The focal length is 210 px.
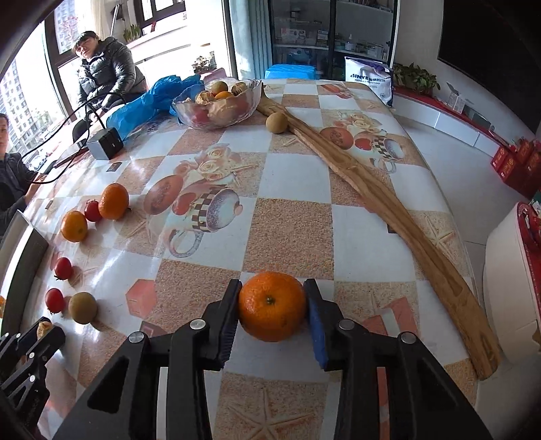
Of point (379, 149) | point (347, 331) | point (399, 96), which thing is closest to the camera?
point (347, 331)

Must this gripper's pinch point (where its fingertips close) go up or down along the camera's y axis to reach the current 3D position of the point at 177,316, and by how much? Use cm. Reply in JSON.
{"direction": "down", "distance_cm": 1.9}

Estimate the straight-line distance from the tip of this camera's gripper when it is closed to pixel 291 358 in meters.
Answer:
0.04

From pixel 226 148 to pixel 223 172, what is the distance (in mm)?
43

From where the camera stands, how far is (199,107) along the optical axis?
209 millimetres

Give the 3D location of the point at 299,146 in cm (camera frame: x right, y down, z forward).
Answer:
(2.9, -9.3, 21.3)

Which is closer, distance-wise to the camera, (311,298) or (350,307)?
(311,298)

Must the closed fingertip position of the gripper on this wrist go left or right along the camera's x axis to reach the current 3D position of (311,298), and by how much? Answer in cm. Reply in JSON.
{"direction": "right", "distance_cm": 1.8}

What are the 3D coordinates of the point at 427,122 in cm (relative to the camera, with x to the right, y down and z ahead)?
(133.1, -93.8, 123.8)

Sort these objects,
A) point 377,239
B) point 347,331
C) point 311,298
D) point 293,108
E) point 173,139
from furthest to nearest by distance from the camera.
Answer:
point 293,108 → point 173,139 → point 377,239 → point 311,298 → point 347,331

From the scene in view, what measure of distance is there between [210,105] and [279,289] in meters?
0.22

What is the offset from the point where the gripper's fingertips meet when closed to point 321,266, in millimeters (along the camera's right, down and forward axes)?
(31, -13, 7)

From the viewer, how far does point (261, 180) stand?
0.18m

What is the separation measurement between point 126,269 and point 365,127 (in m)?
0.31

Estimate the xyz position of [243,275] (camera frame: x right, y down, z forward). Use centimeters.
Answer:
(-1.9, 2.9, 13.5)

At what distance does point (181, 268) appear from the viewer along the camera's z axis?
0.14 m

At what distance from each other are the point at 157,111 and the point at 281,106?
224 millimetres

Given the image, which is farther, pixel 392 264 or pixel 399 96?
pixel 399 96

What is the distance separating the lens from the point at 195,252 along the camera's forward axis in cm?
14.5

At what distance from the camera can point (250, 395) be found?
9.2cm

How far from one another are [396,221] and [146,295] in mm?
194

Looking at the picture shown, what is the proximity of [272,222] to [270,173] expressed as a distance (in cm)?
5.6

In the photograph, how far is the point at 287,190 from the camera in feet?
0.57

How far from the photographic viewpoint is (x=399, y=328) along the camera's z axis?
0.11 m

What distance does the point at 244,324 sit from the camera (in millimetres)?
96

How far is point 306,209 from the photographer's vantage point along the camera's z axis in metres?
0.16

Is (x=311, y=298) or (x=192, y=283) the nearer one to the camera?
(x=311, y=298)
